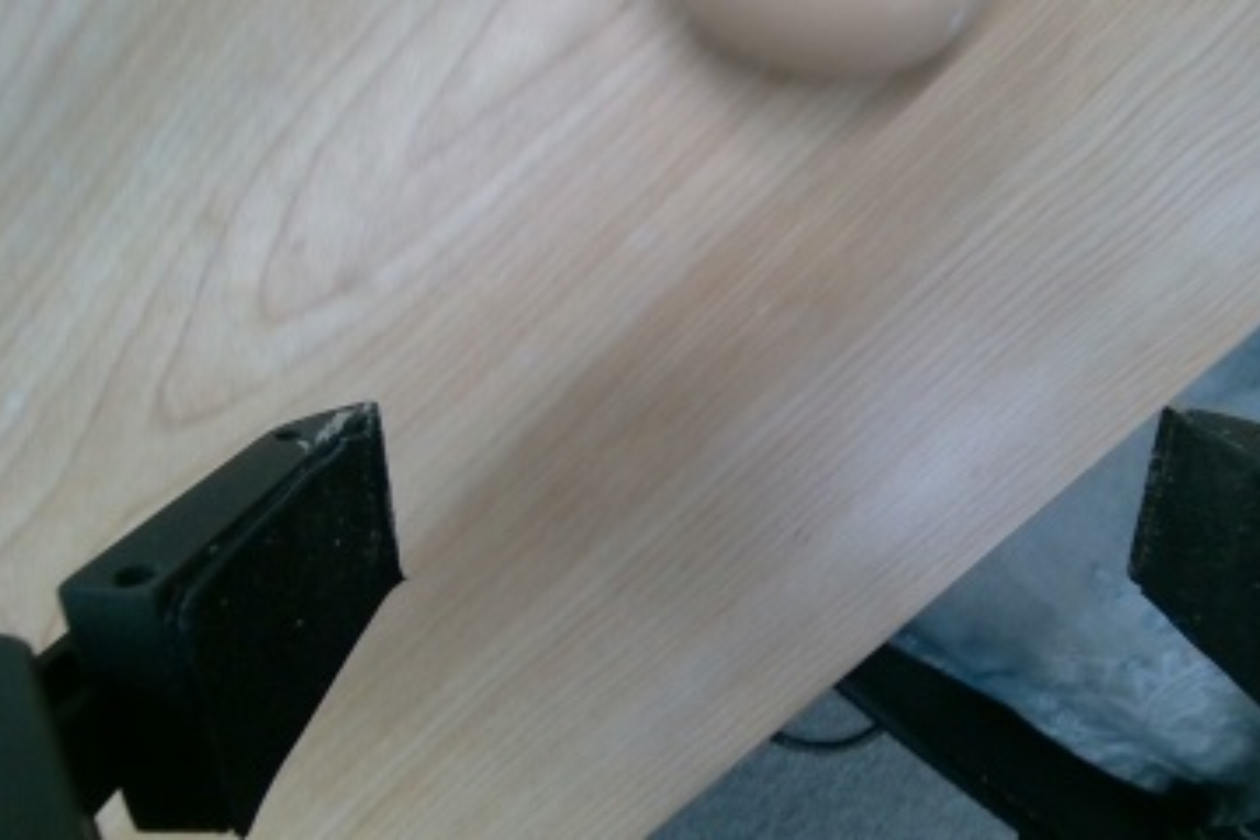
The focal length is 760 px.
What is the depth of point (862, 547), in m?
0.148
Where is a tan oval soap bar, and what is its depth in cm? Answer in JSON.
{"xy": [810, 36], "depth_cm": 12.5}
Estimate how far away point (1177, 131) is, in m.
0.130
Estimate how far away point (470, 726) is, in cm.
15.7
